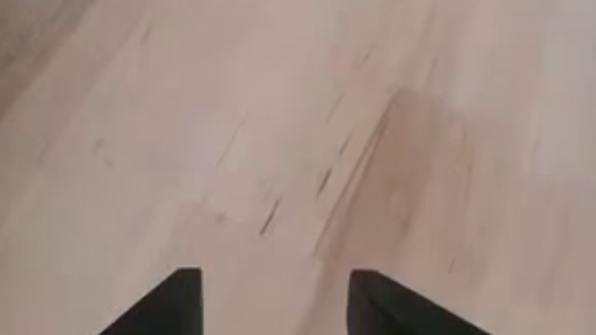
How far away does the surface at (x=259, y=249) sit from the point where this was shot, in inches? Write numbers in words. Eight inches
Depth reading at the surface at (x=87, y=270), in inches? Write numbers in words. Seven inches
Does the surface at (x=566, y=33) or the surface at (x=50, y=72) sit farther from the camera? The surface at (x=566, y=33)
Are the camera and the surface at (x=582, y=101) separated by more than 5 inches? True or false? True
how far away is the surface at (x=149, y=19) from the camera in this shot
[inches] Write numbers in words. Nine inches
